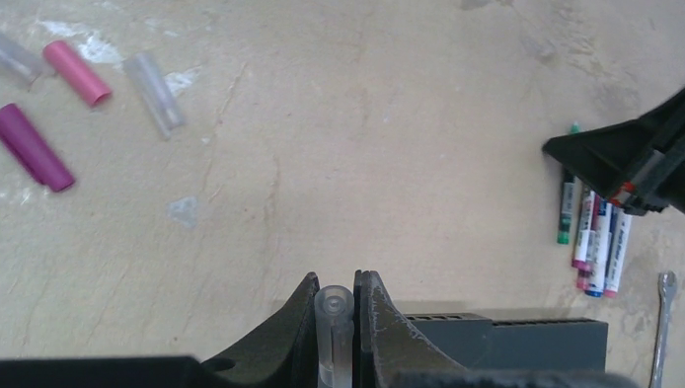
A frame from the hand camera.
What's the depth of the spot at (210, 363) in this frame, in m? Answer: 0.075 m
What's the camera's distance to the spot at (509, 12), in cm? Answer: 36.7 cm
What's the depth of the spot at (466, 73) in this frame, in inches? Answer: 13.4 in
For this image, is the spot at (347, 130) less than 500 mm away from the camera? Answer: yes
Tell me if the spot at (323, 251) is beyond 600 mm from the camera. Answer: no
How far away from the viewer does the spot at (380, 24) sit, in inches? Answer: 12.0 in
